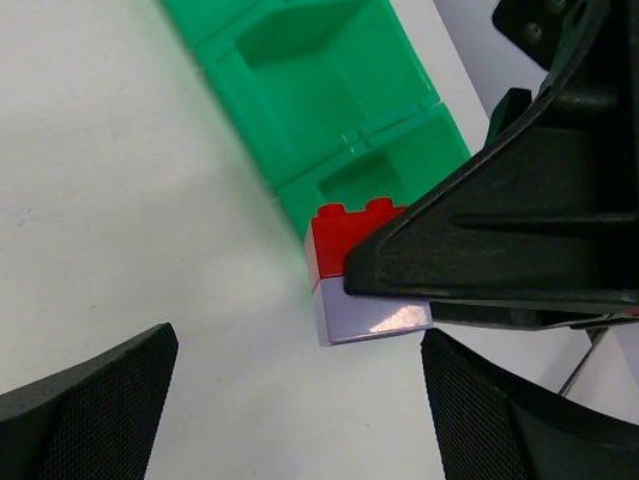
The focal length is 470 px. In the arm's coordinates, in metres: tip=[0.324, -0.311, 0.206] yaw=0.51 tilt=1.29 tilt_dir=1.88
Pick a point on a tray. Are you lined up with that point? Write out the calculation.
Tray: at (329, 85)
Spot straight below the gripper: (296, 335)
Offset right in the picture ≈ 0.139 m
Offset up in the picture ≈ 0.303 m
Picture right, in the arm's axes = (cos(yaw), sin(yaw)) = (cos(0.51), sin(0.51)) = (0.873, 0.488)
Picture up, in the arm's axes = (-sin(yaw), cos(yaw)) = (-0.488, 0.873)
Move = offset right × picture right + offset up × picture up = 0.139 × (0.873, 0.488) + 0.303 × (-0.488, 0.873) = (-0.027, 0.332) m
Goal = tip + move = (0.324, -0.311) + (-0.027, 0.332) = (0.297, 0.021) m
Length of the move = √((-0.027)² + 0.332²) = 0.333 m
Lined up (within 0.02 m)? 0.333 ≥ 0.02, so no
